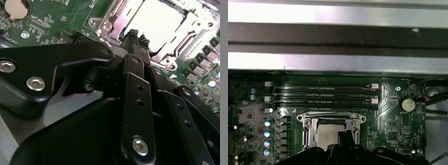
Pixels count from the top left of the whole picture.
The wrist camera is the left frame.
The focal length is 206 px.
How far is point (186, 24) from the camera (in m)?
0.185
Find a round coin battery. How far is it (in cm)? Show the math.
Location: (17, 7)
Opposite edges: (6, 13), (28, 2)
Size in pixels = √((28 - 6)² + (13 - 2)²) = 25 px
Real size ≈ 2.3 cm
Depth = focal length × real size / size in pixels = 206 × 2.3 / 25 = 19.0 cm
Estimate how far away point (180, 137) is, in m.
0.074
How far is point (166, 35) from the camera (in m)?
0.190
